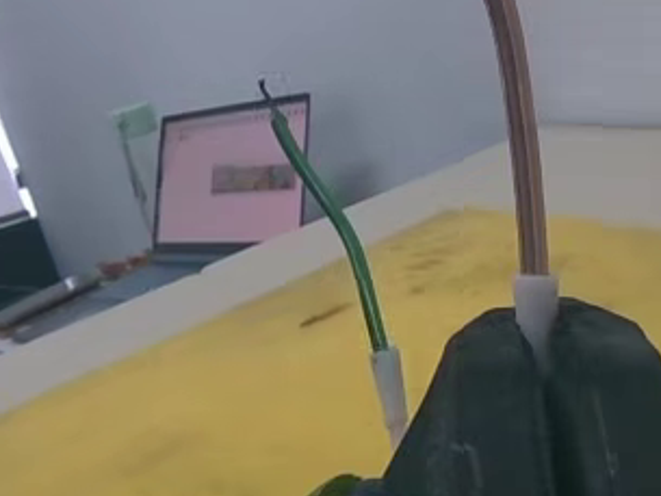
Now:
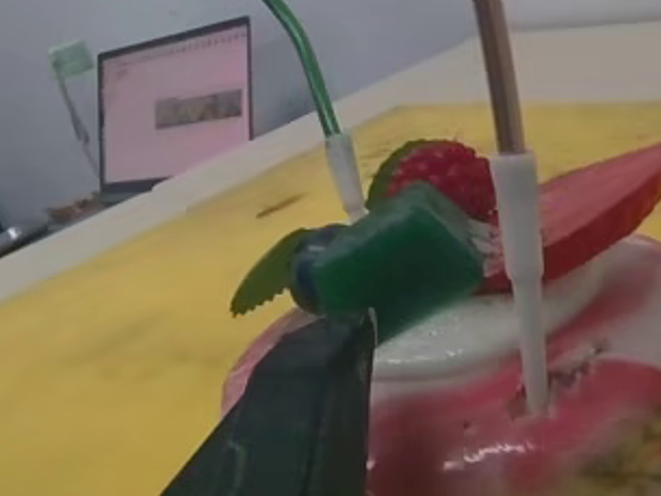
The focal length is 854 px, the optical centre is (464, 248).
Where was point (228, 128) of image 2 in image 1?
[282, 201]
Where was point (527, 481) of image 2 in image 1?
out of view
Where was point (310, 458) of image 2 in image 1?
on the gripper
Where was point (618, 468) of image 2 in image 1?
out of view
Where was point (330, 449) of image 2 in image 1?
on the gripper
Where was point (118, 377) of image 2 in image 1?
out of view
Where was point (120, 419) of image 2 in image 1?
out of view
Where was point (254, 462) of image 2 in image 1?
on the gripper
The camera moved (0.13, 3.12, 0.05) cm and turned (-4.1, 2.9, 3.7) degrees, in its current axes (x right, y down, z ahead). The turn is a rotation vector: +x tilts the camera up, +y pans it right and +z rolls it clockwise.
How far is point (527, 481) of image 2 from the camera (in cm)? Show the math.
In image 1: out of view, so can't triangulate
Depth ≈ 10.1 cm
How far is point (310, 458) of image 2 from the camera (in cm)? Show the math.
In image 1: it moves with the camera, so can't triangulate
Depth ≈ 6.8 cm
